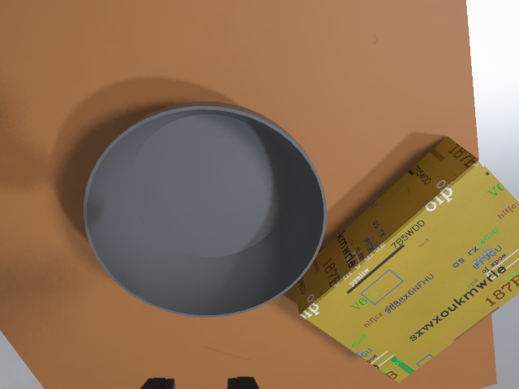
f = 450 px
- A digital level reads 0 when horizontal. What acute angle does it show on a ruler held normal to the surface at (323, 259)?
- about 0 deg
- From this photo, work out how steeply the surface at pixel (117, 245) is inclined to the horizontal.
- about 73 deg
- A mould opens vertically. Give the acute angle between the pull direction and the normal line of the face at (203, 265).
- about 56 deg
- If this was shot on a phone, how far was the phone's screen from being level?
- about 27 deg
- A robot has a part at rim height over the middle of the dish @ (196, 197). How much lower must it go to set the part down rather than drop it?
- about 2.9 cm
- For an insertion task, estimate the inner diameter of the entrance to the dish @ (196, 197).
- about 9.0 cm
